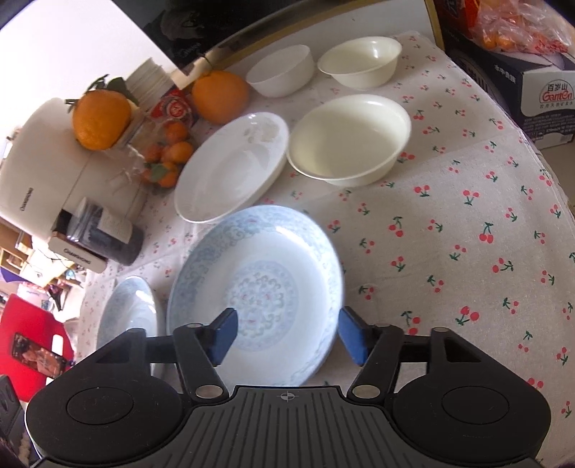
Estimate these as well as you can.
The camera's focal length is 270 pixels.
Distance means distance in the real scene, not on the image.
the spot at pixel (168, 442) → the spot at pixel (335, 173) length:
247 mm
the spot at pixel (341, 374) camera depth:
172 mm
estimated 3D distance, the spot at pixel (462, 318) to the spot at pixel (341, 374):
93 mm
the spot at pixel (462, 318) depth estimate:
148 mm
viewer distance to the spot at pixel (335, 173):
249 mm
